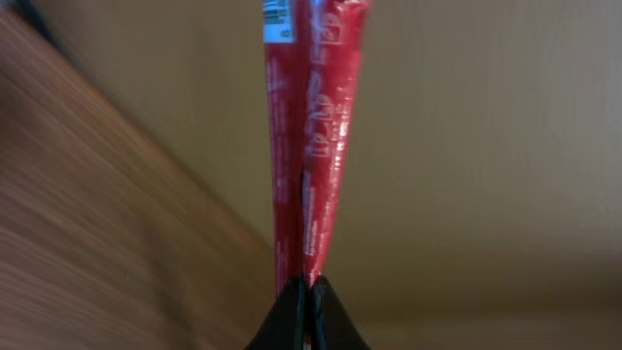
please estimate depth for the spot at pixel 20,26 174 mm from the camera.
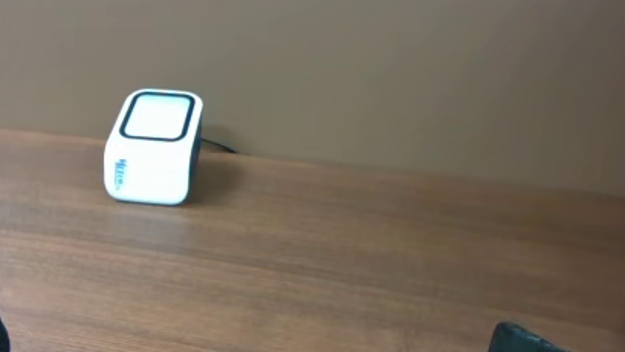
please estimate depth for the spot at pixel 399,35 570 mm from the camera.
